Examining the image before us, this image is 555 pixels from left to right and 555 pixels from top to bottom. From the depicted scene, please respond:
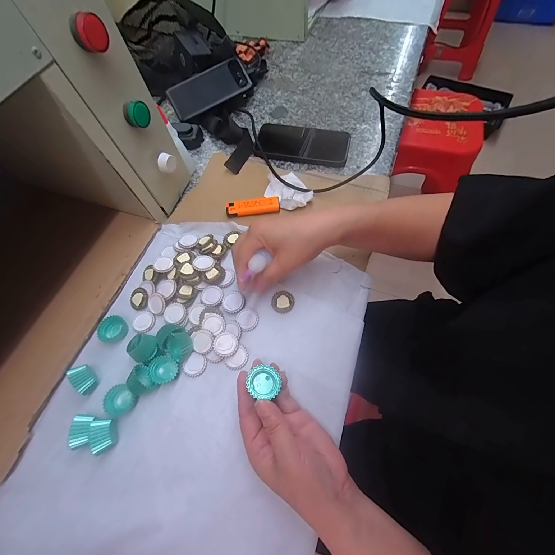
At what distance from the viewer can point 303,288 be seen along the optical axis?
13.49 inches

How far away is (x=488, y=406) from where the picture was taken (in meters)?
0.226

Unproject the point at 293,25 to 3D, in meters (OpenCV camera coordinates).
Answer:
(0.036, -0.582, 0.620)

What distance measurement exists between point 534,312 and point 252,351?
0.892 feet

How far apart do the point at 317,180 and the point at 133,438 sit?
427 millimetres

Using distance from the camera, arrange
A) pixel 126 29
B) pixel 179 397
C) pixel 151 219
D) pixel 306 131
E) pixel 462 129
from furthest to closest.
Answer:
1. pixel 462 129
2. pixel 126 29
3. pixel 306 131
4. pixel 151 219
5. pixel 179 397

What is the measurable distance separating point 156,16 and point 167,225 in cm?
53.0

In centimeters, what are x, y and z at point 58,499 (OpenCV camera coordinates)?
(-21.5, 21.8, 26.4)

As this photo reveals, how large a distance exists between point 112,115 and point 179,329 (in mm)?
252

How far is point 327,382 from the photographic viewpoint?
30.5cm

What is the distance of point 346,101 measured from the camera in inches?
21.06

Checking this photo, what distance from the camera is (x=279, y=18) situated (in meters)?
0.611

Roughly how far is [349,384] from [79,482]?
0.295 metres

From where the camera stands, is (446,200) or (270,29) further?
(270,29)

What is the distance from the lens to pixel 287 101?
548mm

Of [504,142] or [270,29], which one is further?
[504,142]

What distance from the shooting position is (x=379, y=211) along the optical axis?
0.948 ft

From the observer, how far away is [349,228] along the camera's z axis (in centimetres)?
27.7

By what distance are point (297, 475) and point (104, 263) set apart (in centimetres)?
36.0

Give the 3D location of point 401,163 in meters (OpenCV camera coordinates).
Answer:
(0.399, -0.366, 0.865)

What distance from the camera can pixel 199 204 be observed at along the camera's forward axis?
0.432 metres

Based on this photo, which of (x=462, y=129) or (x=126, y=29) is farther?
(x=462, y=129)

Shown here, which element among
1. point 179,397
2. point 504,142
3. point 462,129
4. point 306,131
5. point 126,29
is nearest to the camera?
point 179,397
